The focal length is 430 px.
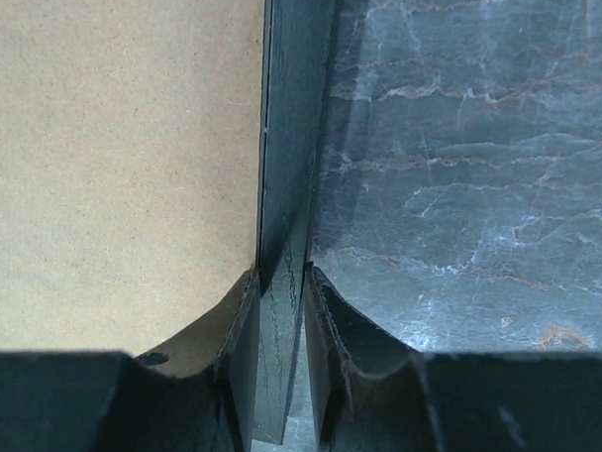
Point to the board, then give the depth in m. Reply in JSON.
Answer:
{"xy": [67, 157], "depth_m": 0.135}

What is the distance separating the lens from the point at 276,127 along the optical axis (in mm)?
119

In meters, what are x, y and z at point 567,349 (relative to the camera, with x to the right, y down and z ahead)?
(0.101, 0.047, 0.164)

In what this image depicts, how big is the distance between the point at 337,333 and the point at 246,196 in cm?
6.2

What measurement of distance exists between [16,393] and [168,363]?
39mm

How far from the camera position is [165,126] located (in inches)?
4.86

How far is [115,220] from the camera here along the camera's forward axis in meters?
0.148

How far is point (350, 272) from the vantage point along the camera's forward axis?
0.158 m

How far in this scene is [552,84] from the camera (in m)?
0.112

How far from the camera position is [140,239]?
0.152m

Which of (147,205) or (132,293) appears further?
(132,293)

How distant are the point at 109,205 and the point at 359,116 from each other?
0.089 m

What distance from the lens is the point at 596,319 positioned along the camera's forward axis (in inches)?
6.06

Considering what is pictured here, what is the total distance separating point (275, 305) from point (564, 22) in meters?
0.119

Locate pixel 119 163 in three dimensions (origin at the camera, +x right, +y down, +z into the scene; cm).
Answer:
(-5.8, -2.0, 13.3)

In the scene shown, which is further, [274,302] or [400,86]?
[274,302]

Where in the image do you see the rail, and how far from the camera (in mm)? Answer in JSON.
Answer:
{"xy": [295, 107], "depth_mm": 119}

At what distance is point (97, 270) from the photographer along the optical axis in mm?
166

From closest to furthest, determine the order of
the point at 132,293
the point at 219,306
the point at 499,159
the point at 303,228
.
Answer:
1. the point at 219,306
2. the point at 499,159
3. the point at 303,228
4. the point at 132,293
